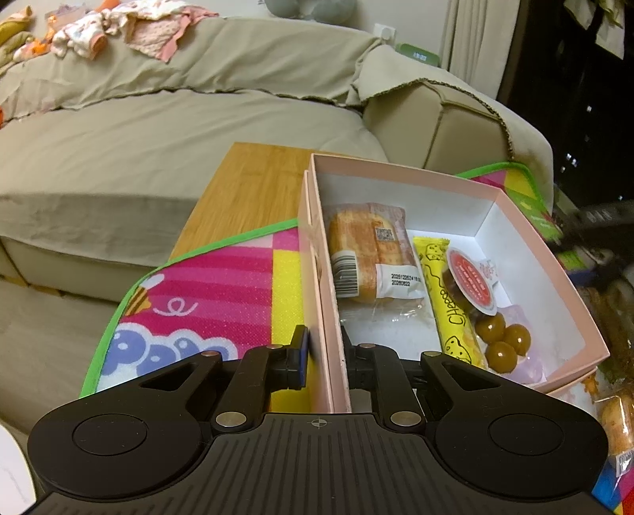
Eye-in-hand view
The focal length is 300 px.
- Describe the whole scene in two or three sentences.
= A black two-fingered gripper is at the bottom of the view, with an open box of packaged food on a wooden surface in front of it. A colourful mat with a green edge lies around the box. Behind it is a fabric-covered couch with some clothes piled on its back at the left.
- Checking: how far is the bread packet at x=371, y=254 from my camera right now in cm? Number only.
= 19.4
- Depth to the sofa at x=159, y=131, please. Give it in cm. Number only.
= 52.6
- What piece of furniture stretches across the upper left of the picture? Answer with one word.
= Sofa
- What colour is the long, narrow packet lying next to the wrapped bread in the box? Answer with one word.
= Yellow
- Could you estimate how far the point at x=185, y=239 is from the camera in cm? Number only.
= 23.3
